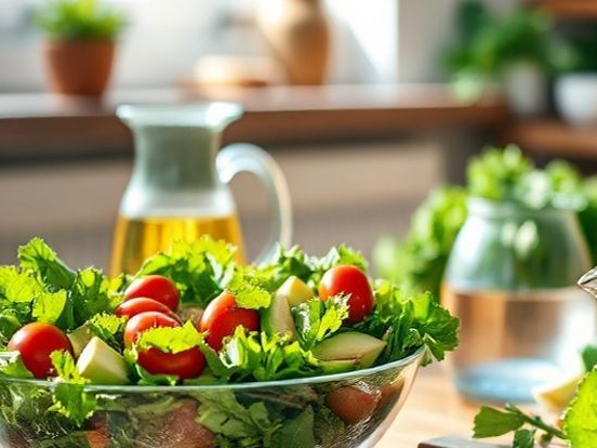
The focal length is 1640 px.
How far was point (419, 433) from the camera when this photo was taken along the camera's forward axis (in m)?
1.28

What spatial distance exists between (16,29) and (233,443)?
2.29 m

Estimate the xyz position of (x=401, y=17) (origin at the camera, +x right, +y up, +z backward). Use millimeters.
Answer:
(217, 434, -3436)

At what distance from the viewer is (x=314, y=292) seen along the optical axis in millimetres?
1094

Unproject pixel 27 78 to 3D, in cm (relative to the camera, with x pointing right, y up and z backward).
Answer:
(-50, 27, -311)

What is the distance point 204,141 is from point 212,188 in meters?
0.04

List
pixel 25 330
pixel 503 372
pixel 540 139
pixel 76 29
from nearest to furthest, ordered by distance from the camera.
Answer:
pixel 25 330 → pixel 503 372 → pixel 76 29 → pixel 540 139

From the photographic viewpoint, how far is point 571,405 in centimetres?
95

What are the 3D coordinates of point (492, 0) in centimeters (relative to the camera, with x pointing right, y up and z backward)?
(43, 50, -362)

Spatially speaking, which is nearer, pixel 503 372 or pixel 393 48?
pixel 503 372

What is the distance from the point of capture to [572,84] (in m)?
3.40

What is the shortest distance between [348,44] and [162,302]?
252cm

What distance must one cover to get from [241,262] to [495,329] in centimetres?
22

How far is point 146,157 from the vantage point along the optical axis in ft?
4.60

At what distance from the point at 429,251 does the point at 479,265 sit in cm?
22

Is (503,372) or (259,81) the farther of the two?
(259,81)

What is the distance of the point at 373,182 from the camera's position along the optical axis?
3297 millimetres

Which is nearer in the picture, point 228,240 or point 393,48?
point 228,240

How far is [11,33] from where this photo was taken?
314 cm

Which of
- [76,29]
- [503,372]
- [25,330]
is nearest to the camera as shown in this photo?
[25,330]

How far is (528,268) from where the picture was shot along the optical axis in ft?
4.32

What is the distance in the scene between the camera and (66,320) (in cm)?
104

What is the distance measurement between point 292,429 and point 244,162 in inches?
22.8
